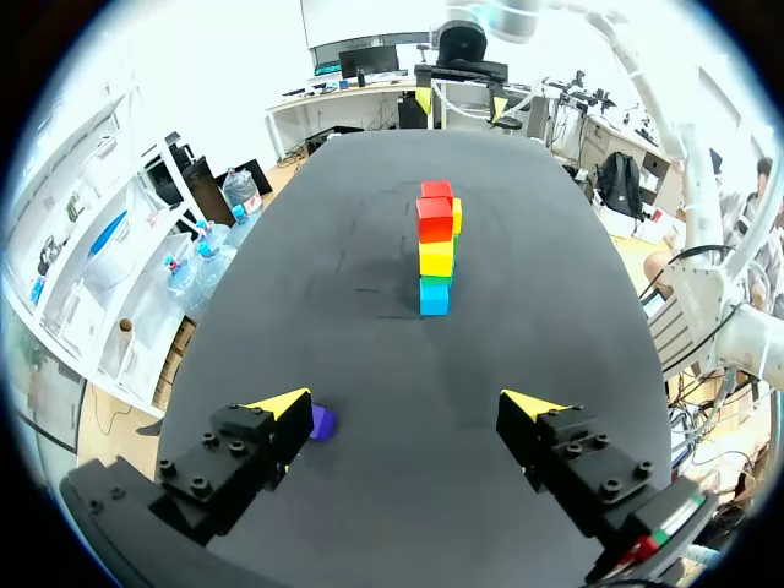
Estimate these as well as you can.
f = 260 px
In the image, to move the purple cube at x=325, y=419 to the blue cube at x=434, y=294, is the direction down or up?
up
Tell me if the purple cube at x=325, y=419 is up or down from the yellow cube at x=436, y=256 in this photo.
down
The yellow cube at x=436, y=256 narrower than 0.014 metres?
no
